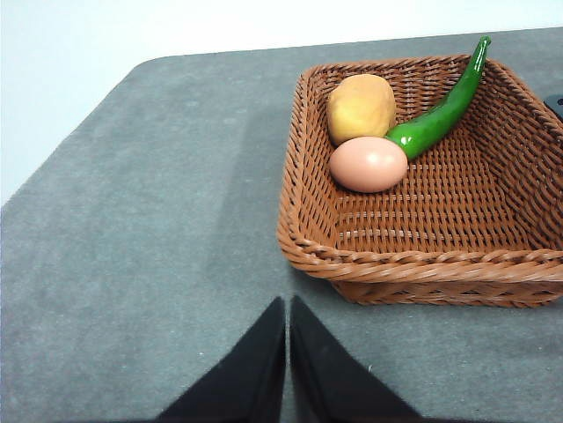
Comparing the green pepper at pixel (415,136) with the wicker basket at pixel (468,233), the object at greater depth is the green pepper.
A gripper closing on the pink egg at pixel (366,163) needs an opening of about 59 mm.
